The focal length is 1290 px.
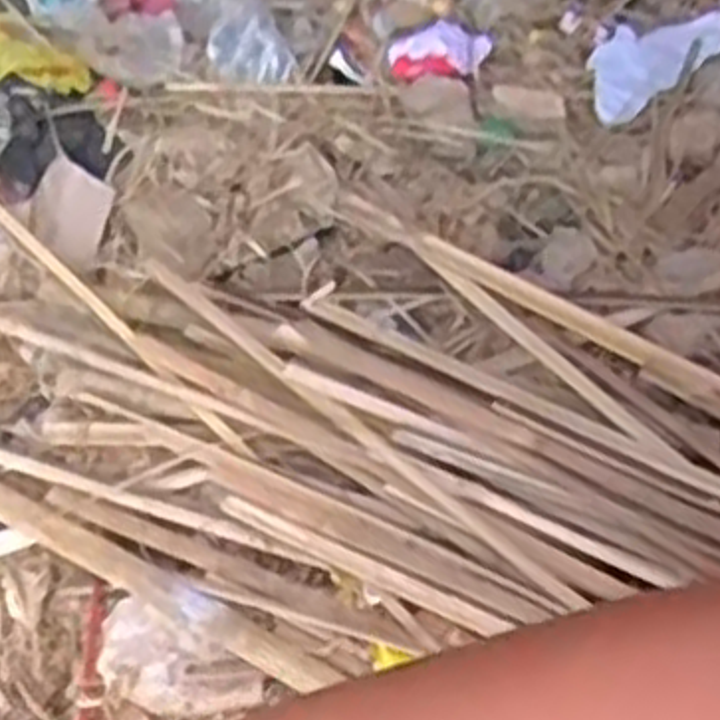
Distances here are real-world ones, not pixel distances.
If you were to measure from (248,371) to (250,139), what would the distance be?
311 millimetres

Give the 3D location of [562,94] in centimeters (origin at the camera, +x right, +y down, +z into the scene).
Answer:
(19.7, -25.9, 125.8)

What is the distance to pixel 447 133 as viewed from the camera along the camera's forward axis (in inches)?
47.56

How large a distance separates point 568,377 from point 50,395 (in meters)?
0.41

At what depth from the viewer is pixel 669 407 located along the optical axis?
96.6 cm

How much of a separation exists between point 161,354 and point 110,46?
0.43m

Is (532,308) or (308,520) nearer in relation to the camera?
(308,520)

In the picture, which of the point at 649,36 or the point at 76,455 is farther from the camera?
the point at 649,36

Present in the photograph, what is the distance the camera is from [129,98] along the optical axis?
50.35 inches

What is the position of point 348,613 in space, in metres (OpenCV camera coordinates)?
(-0.008, 0.176, 0.890)

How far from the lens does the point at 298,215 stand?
1187 mm

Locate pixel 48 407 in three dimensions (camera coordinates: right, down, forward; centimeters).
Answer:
(-24.3, 3.8, 102.4)

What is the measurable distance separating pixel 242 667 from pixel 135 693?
0.240 feet

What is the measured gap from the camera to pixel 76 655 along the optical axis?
0.90 meters

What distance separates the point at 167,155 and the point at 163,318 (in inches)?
8.79

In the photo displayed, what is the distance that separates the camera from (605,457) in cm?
90.9

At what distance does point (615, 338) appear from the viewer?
100.4 centimetres

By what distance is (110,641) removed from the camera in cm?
88.4

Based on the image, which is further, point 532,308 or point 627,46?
point 627,46

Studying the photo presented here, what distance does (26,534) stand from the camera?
944 millimetres

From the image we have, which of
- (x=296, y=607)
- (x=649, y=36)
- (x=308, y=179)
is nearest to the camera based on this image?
(x=296, y=607)

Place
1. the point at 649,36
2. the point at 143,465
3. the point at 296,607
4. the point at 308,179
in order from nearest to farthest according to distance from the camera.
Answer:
1. the point at 296,607
2. the point at 143,465
3. the point at 308,179
4. the point at 649,36

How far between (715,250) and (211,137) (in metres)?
0.48
